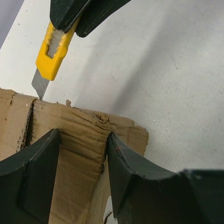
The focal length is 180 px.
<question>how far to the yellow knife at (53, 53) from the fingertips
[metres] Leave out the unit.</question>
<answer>0.069</answer>
